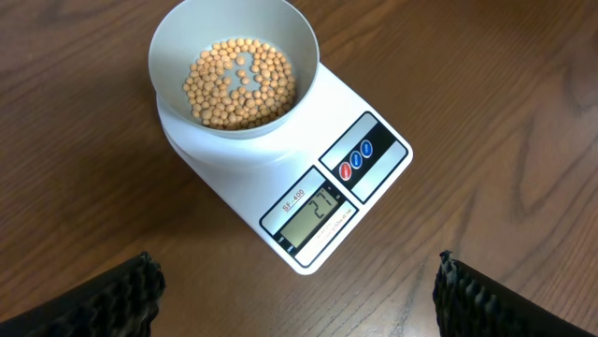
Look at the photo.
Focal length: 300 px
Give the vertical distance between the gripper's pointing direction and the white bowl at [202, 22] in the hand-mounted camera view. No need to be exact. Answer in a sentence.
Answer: The gripper's vertical error to the white bowl at [202, 22], expressed in its own frame, is 7 cm up.
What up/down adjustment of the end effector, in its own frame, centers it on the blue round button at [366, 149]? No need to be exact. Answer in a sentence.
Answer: The TCP, moving up or down in the gripper's frame to center on the blue round button at [366, 149], needs to go 3 cm down.
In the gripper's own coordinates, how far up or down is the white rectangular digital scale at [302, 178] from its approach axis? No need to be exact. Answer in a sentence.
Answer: The gripper's vertical error to the white rectangular digital scale at [302, 178], expressed in its own frame, is 5 cm down.
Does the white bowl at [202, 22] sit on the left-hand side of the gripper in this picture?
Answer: yep
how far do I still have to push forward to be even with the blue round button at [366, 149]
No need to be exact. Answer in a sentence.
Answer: In the pointing direction, the distance still to close between the jaws and the blue round button at [366, 149] is 18 cm.
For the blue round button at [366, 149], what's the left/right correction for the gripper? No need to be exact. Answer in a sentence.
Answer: To be in line with the blue round button at [366, 149], the fingertips should slide 6 cm right.
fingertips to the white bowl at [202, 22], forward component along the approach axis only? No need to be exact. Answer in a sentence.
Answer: Measured along the approach axis, the fingertips are short of the white bowl at [202, 22] by 19 cm.
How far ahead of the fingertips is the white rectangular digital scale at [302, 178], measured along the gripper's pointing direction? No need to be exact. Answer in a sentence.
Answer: Along the gripper's pointing direction, the white rectangular digital scale at [302, 178] lies ahead of the fingertips by 16 cm.
